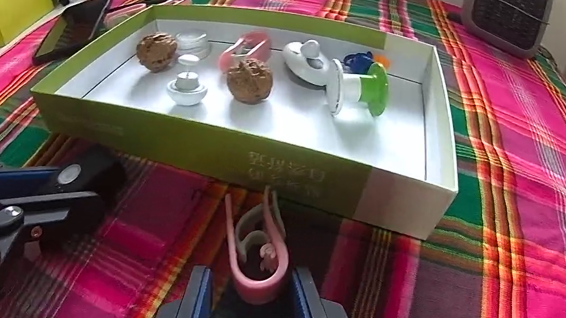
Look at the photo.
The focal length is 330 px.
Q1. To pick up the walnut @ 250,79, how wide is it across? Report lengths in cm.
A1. 2.8

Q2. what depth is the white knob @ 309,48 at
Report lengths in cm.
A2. 19.8

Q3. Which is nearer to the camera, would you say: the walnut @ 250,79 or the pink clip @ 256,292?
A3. pink clip

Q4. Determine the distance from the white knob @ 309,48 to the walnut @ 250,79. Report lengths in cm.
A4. 5.0

